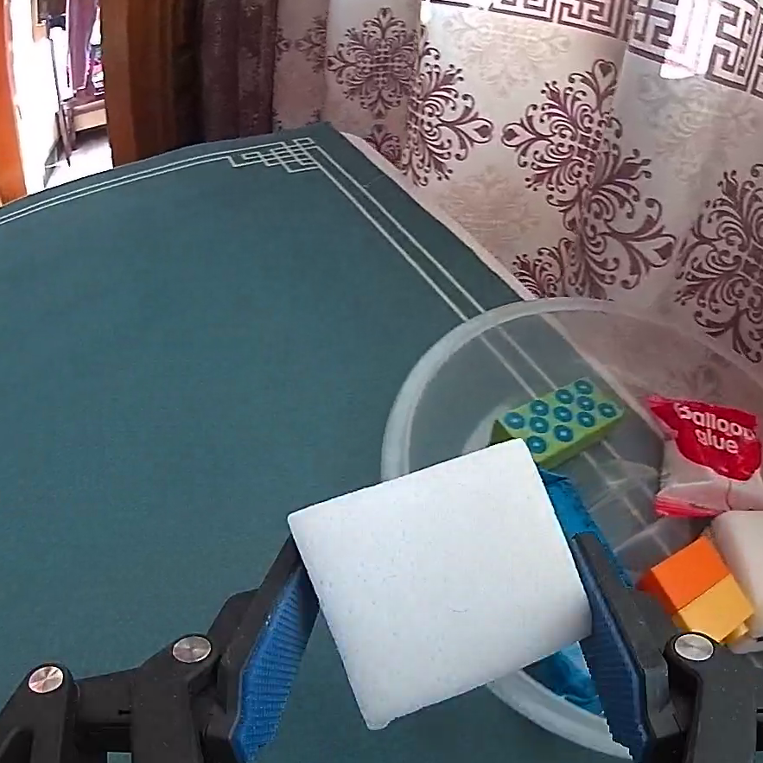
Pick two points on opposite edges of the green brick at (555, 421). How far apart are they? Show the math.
Actual size ≈ 3.1 cm
Endpoints: (542, 396), (574, 454)
Apparent size = √((574 − 542)² + (454 − 396)²) = 66 px
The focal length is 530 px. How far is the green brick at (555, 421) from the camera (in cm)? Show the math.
Depth = focal length × actual size / apparent size = 530 × 3.1 / 66 = 24.9 cm
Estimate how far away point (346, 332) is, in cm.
27.9
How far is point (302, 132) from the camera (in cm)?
45.7
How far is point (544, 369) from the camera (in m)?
0.276
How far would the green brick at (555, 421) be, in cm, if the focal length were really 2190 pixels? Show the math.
Depth = focal length × actual size / apparent size = 2190 × 3.1 / 66 = 102.9 cm
